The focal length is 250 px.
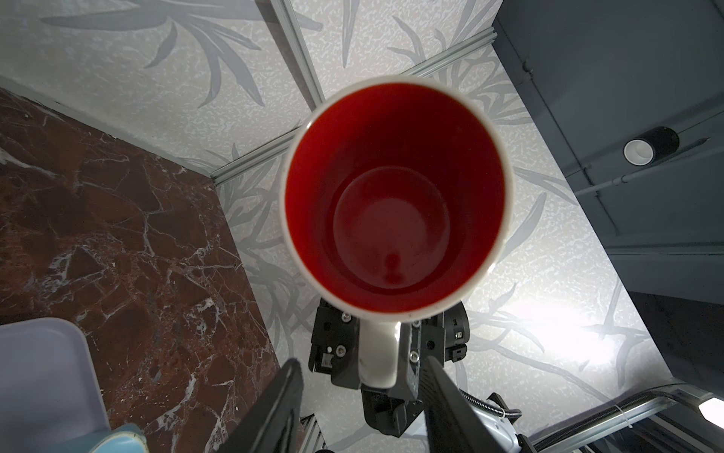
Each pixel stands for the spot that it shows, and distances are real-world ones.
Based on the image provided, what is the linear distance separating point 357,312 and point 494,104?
879 millimetres

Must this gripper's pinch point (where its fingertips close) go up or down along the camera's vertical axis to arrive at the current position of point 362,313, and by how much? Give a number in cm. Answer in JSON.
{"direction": "up", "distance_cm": 2.4}

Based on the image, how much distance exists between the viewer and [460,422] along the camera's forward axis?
62 millimetres

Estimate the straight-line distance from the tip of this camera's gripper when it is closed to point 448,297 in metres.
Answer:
0.043

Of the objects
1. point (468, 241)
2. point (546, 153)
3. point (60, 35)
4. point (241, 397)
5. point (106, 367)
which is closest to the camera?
point (468, 241)

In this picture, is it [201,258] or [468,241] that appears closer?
[468,241]

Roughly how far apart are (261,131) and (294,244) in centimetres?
74.2

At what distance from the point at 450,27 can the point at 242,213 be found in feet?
2.566

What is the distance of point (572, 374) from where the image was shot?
2.257 feet

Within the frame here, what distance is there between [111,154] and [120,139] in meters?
0.048

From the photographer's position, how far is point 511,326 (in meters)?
0.711

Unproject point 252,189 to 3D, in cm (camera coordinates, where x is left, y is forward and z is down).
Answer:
(34.7, 81.1, -10.8)

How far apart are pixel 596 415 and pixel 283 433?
3.153 ft

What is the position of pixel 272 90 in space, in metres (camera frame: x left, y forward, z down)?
(0.215, 0.616, -0.306)

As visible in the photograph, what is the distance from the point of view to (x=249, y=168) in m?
0.813

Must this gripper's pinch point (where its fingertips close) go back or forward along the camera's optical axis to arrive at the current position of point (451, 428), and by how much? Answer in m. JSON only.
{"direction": "back", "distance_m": 0.030}

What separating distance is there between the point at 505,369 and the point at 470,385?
0.105 metres

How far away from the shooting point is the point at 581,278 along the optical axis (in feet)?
2.309

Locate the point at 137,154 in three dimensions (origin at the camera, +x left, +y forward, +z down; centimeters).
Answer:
(44.8, 50.8, -13.3)

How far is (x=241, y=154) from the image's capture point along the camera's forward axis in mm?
784

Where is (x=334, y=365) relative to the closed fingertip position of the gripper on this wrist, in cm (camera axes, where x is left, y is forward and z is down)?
(1.8, 8.7, 4.2)

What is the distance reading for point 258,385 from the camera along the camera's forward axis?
0.565 meters

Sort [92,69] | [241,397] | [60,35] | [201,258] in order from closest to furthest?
[60,35] → [92,69] → [241,397] → [201,258]

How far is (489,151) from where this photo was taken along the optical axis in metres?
0.094

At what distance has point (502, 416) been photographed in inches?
14.83

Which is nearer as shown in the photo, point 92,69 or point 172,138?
point 92,69

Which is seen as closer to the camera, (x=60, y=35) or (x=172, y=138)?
(x=60, y=35)
